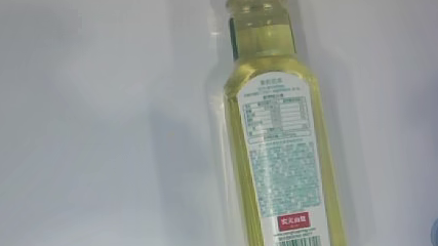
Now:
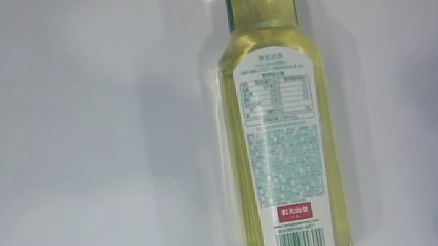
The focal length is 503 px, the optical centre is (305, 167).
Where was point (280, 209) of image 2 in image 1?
[280, 219]
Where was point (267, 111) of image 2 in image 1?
[267, 129]
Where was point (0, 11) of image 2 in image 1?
[25, 44]
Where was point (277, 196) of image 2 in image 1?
[277, 206]
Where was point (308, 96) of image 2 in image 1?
[305, 116]
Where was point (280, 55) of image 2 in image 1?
[280, 80]
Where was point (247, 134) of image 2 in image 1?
[250, 151]
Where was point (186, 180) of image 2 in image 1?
[192, 197]
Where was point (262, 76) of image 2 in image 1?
[263, 98]
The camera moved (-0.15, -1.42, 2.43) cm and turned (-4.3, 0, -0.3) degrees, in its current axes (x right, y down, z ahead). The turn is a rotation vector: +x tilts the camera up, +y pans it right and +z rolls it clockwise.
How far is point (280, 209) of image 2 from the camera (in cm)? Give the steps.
Same point in image 1: (280, 219)
Lens distortion: small
Without the rotation = (280, 219) rotated by (4.3, 0, 0.3) degrees = (280, 181)
Disparity in y = 181 − 209 = -28 px
Pixels from centre = 181 − 167 = 14 px
Depth = (focal length × move down − pixels from centre × move ahead) ÷ disparity = (503 × (-1.42) − 14 × 2.43) ÷ (-28) = (-714.26 − 34.02) ÷ (-28) = -748.28 ÷ (-28) = 26.7 cm
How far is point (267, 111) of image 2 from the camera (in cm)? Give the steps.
Same point in image 1: (267, 129)
Lens distortion: small
Without the rotation = (267, 129) rotated by (4.3, 0, 0.3) degrees = (267, 91)
Disparity in y = 91 − 111 = -20 px
Pixels from centre = 91 − 167 = -76 px
Depth = (focal length × move down − pixels from centre × move ahead) ÷ disparity = (503 × (-1.42) − (-76) × 2.43) ÷ (-20) = (-714.26 − (-184.68)) ÷ (-20) = -529.58 ÷ (-20) = 26.5 cm
